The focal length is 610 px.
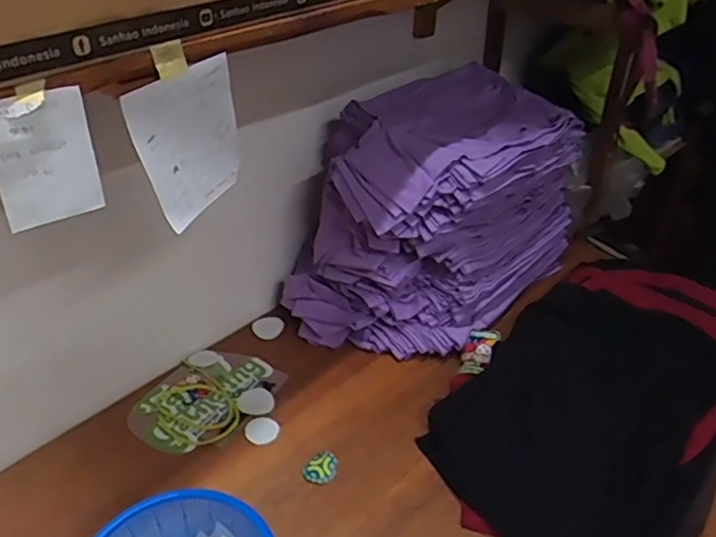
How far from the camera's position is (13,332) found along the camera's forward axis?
3.207 ft

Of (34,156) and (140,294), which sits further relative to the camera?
(140,294)

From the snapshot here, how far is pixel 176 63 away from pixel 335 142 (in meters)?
0.556

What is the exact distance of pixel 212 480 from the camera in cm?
91.7

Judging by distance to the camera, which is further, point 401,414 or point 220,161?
point 401,414

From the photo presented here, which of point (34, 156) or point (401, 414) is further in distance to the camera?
point (401, 414)

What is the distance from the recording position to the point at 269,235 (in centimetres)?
120.7

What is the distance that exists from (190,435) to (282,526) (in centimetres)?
23.5

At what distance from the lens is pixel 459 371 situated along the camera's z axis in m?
1.089

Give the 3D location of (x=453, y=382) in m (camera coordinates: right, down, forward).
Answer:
(0.167, 0.201, 1.070)

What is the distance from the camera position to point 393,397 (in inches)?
41.28

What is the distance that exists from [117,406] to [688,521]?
93.4 cm

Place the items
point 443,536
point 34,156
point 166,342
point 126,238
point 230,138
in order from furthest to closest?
point 166,342, point 126,238, point 443,536, point 230,138, point 34,156

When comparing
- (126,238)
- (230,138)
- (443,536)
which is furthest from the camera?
(126,238)

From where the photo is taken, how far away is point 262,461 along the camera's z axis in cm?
95.8

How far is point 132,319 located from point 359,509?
1.638 ft

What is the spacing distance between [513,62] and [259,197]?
82.7 cm

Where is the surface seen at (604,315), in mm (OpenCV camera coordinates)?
(455, 87, 1126)

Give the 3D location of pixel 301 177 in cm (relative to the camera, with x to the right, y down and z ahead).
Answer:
(-10.9, -17.7, 118.2)

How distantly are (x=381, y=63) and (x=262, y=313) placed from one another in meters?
0.604

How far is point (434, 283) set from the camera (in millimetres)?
1100

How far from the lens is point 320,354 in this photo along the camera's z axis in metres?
1.155

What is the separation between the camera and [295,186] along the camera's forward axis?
118.9 centimetres
